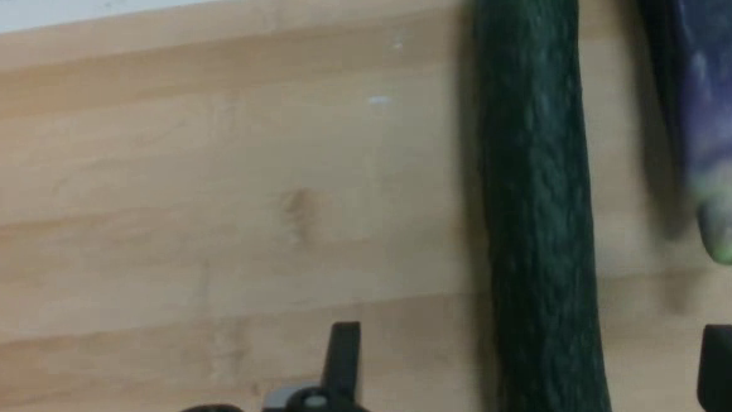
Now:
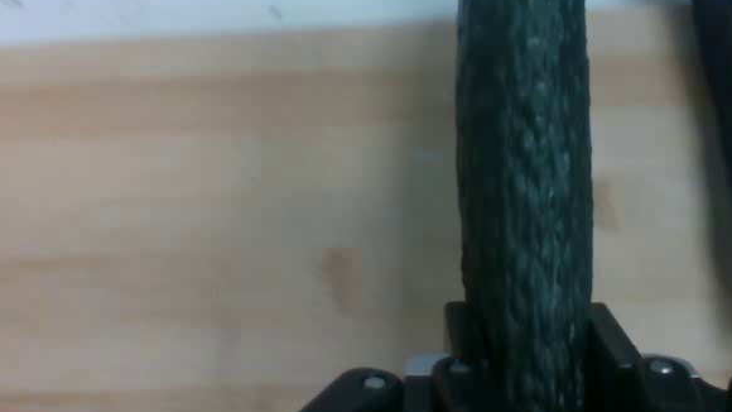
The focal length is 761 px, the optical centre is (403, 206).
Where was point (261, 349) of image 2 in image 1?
[238, 285]
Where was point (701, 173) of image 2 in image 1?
[633, 97]
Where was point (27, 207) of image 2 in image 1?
[28, 175]
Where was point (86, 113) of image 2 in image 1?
[76, 88]
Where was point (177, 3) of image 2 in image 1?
out of view
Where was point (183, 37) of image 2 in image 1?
[158, 13]
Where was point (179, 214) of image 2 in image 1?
[161, 171]
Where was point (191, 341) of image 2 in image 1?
[175, 282]
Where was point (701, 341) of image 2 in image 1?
[636, 251]
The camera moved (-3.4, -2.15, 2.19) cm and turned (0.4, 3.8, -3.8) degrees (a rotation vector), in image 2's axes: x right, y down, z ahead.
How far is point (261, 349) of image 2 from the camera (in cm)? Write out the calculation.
In image 1: (238, 285)
Lens distortion: small
With the camera's turn undone = (238, 285) rotated by (-0.4, -3.8, 3.8) degrees = (179, 279)
Shift in x = 179 - 261 = -82 px
Pixels from centre = 179 - 403 = -224 px
Depth = (focal length * move right - pixels from centre * move ahead) / shift = (761 * (-3.4) - (-224) * 2.19) / (-82) = (-2587.4 - (-490.56)) / (-82) = -2096.84 / (-82) = 25.6 cm
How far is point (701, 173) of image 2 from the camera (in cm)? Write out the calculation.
In image 1: (633, 97)
Lens distortion: small
With the camera's turn undone = (633, 97) rotated by (-0.4, -3.8, 3.8) degrees = (585, 118)
Shift in x = 585 - 701 = -116 px
Pixels from centre = 585 - 403 = 182 px
Depth = (focal length * move right - pixels from centre * move ahead) / shift = (761 * (-3.4) - 182 * 2.19) / (-116) = (-2587.4 - 398.58) / (-116) = -2985.98 / (-116) = 25.7 cm
